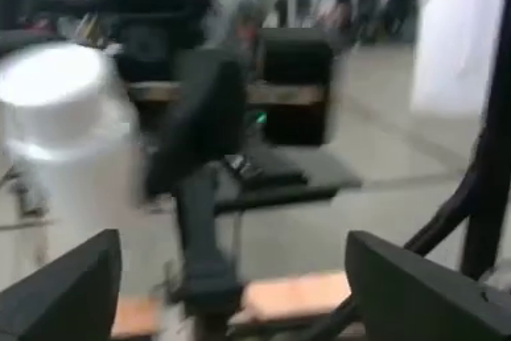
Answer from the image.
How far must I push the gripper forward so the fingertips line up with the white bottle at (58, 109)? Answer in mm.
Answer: 59
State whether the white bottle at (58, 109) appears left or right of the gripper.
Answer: left
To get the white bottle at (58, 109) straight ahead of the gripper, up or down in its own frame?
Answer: up
